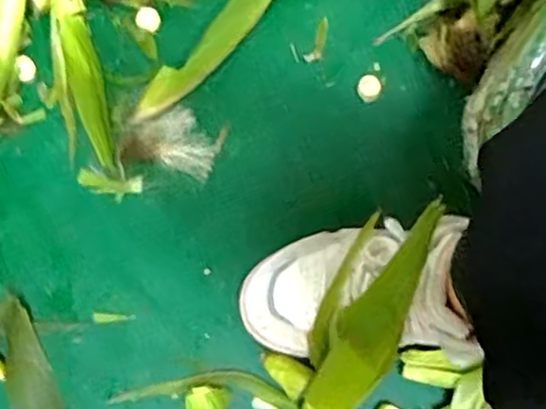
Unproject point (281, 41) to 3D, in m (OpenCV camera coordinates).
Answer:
(0.009, -0.164, 0.641)

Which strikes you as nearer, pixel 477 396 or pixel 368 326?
pixel 368 326

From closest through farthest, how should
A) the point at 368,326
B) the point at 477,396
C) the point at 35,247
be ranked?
the point at 368,326, the point at 477,396, the point at 35,247

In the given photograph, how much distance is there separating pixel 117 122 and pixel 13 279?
0.559 ft

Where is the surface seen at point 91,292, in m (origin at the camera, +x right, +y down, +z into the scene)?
(-0.160, 0.077, 0.555)

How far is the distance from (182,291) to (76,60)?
24.1cm

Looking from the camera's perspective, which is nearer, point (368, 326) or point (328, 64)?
point (368, 326)

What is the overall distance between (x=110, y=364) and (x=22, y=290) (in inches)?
4.03

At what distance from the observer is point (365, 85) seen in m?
0.613

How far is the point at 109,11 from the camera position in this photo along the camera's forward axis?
64.1cm

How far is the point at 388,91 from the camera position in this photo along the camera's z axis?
0.632m

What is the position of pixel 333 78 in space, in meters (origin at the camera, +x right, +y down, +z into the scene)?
(0.059, -0.123, 0.627)

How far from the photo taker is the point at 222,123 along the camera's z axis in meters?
0.607

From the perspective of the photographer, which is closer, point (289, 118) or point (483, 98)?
point (483, 98)

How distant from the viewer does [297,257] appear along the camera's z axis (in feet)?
1.746

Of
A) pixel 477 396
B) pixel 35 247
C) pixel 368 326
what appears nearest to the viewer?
pixel 368 326

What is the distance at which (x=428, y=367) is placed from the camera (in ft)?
1.739

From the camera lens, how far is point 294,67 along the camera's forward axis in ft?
2.078

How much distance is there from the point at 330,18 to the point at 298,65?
6.0cm

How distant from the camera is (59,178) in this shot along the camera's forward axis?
591 mm

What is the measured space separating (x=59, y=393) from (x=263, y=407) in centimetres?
17.0

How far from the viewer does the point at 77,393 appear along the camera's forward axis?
52.8cm

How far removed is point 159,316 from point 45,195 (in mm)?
157
